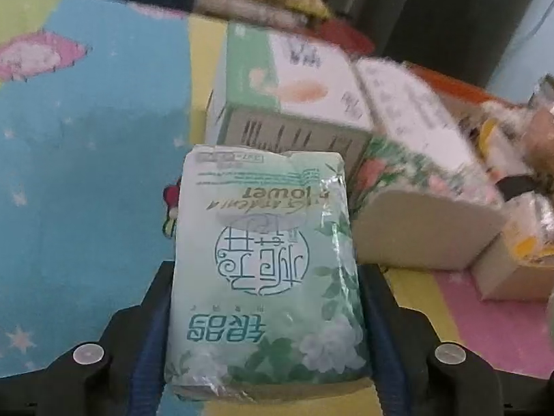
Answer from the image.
Measured across, the pale green tissue pack comes to 0.047 m.
The Euclidean distance from the colourful bedsheet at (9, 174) to the pale green tissue pack at (262, 229) measures 0.147 m.
Of the pale green tissue pack and the colourful bedsheet, the camera is farther from the colourful bedsheet.
